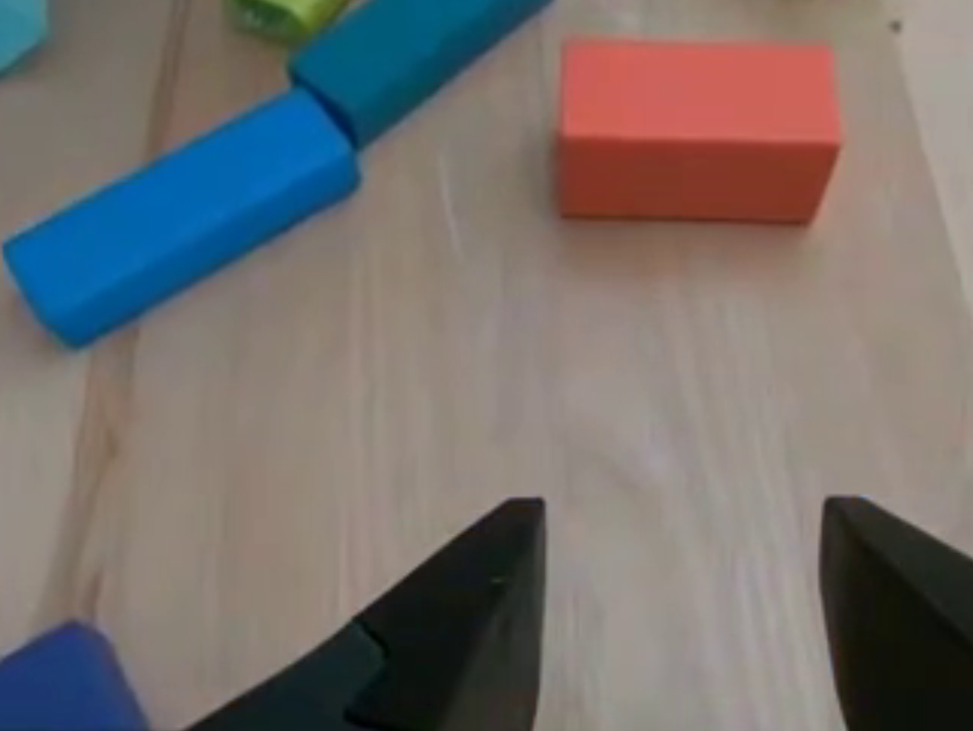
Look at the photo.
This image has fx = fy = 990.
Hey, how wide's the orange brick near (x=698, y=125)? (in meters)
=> 0.039 meters
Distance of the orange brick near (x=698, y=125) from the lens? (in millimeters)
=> 210 millimeters
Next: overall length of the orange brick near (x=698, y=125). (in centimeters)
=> 6.0 centimeters
